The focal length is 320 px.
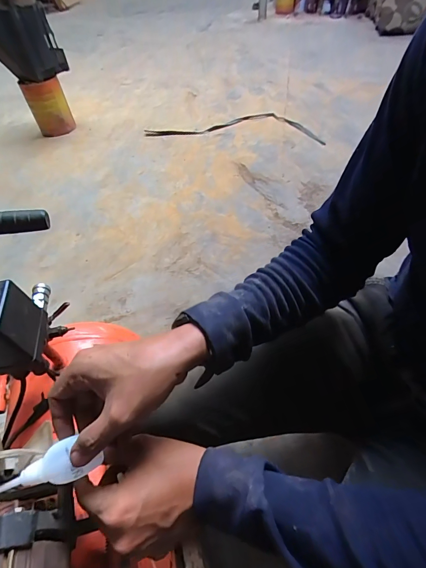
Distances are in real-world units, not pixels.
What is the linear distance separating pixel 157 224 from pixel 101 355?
3.059 ft

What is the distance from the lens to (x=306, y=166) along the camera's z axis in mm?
1361

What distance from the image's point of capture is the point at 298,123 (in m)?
1.65

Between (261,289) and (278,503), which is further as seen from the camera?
(261,289)

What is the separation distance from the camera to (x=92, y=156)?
1491 millimetres

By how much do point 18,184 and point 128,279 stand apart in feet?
2.64

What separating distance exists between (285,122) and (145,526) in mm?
1770

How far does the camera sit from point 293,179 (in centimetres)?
129.3

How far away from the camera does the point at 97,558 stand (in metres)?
0.34

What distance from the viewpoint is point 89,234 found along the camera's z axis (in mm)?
1120

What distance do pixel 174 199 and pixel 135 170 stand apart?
32.3cm

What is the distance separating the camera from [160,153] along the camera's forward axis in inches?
58.10

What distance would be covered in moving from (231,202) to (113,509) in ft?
3.53

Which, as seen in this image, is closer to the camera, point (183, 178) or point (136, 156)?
point (183, 178)

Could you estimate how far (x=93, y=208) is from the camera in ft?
4.02

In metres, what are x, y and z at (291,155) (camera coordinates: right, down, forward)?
(0.350, -0.571, 1.421)

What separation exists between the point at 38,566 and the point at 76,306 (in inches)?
28.36

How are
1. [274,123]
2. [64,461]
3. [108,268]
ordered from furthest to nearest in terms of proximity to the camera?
[274,123] > [108,268] > [64,461]

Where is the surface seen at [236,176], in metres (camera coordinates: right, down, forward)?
(0.096, -0.440, 1.307)

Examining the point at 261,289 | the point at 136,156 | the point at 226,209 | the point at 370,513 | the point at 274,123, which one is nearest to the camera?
the point at 370,513

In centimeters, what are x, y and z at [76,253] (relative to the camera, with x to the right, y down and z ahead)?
(-45.0, -10.2, 105.5)

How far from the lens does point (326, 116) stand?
166.6 centimetres

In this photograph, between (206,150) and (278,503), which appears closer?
(278,503)
